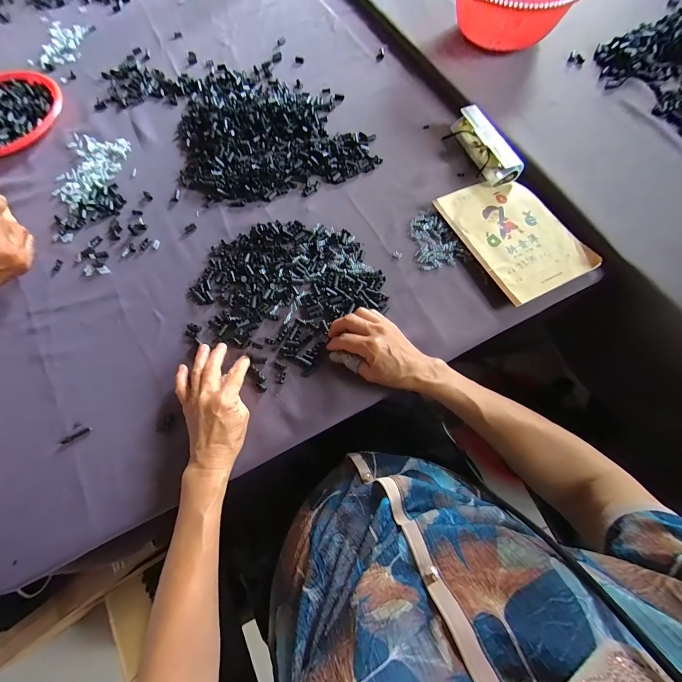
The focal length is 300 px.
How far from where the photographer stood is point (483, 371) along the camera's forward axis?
732mm

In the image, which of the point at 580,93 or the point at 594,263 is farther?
the point at 580,93

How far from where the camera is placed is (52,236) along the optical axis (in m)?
0.49

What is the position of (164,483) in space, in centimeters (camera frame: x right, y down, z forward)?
(-21.3, 17.2, 36.4)

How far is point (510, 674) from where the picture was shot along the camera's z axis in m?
0.18

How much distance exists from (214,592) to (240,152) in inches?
24.80

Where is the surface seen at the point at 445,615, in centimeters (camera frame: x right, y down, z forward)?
(7.2, 18.9, 20.8)

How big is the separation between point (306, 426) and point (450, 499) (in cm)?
18.1

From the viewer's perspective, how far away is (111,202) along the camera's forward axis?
51.3 cm

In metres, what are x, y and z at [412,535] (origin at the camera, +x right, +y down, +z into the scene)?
(0.061, 0.167, 0.259)

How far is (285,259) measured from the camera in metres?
0.45

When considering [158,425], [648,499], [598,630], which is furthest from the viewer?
[158,425]

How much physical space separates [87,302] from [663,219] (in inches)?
40.06

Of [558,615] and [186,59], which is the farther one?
[186,59]

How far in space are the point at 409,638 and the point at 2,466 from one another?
1.592 feet

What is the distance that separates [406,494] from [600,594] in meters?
0.16

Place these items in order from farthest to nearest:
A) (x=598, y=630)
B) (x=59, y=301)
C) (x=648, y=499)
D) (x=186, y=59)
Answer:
(x=186, y=59) > (x=59, y=301) > (x=648, y=499) > (x=598, y=630)

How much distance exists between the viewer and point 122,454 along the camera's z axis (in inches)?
14.68

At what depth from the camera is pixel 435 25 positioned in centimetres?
63.6

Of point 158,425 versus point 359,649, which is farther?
point 158,425

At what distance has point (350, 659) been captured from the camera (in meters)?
0.20

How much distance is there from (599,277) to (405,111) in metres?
0.45

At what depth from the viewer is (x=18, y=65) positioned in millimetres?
658
